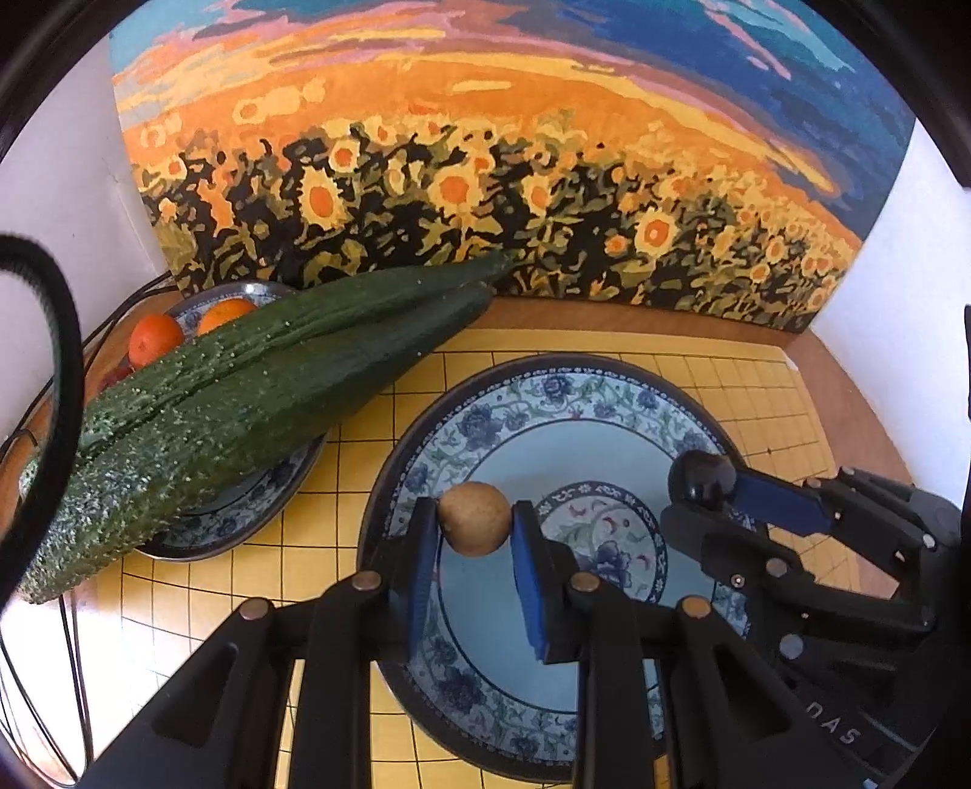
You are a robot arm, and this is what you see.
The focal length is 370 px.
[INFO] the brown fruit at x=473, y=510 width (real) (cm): 2
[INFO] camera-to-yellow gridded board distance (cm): 19
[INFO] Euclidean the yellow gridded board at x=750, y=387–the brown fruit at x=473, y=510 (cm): 21
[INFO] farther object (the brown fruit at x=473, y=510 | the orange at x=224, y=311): orange
